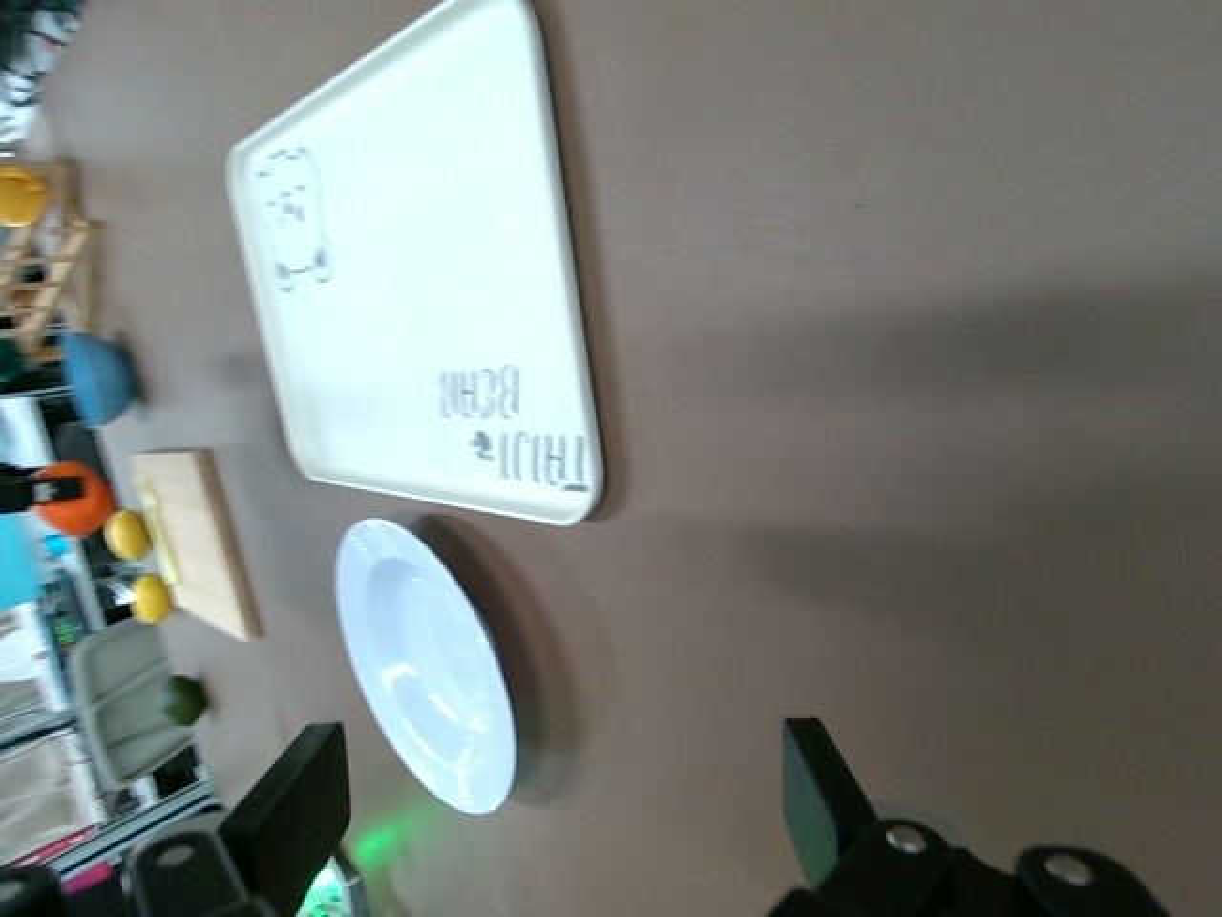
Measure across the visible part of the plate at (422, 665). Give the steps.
Physical size ~ 21.2 cm
Edge pixels: (363, 522), (491, 810)
Apparent size = sqrt((491 - 363)**2 + (810 - 522)**2) = 315 px
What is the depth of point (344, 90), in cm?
44.8
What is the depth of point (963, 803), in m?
0.28
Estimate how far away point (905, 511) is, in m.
0.27
